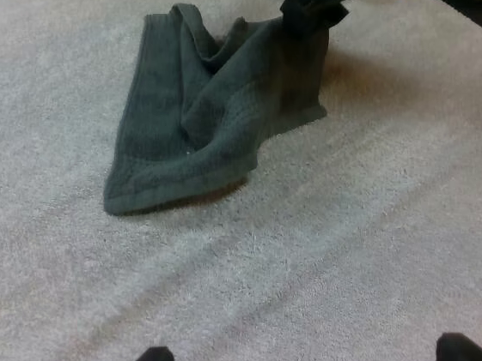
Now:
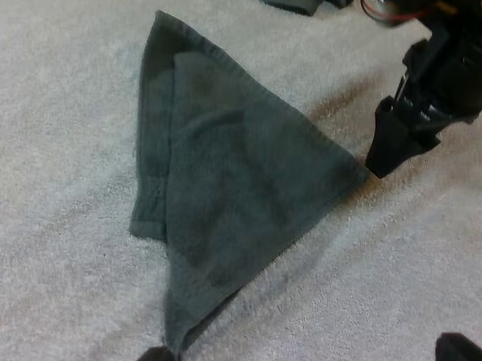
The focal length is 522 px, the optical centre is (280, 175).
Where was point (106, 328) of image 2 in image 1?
[105, 313]
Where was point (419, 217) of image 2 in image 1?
[420, 206]
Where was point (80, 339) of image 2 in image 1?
[80, 323]
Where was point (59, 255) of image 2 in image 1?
[60, 241]
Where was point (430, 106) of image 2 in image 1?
moved
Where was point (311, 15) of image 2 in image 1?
hidden
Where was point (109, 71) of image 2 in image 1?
[110, 56]
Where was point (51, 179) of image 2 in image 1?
[52, 164]
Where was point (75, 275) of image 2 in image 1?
[75, 260]
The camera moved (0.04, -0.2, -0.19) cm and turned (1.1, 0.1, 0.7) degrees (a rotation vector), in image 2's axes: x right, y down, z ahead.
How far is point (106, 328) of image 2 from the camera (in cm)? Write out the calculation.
In image 1: (105, 313)
Lens distortion: small
Without the rotation = (105, 313) rotated by (-1.1, -0.1, -0.7) degrees = (105, 326)
Parallax in y = 326 - 328 = -2 px, too small to triangulate
Estimated depth ≈ 38.1 cm
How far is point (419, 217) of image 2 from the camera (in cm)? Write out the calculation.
In image 1: (420, 206)
Lens distortion: small
Without the rotation = (420, 206) rotated by (-1.1, -0.1, -0.7) degrees = (420, 214)
Parallax in y = 214 - 217 = -3 px, too small to triangulate
Estimated depth ≈ 48.4 cm
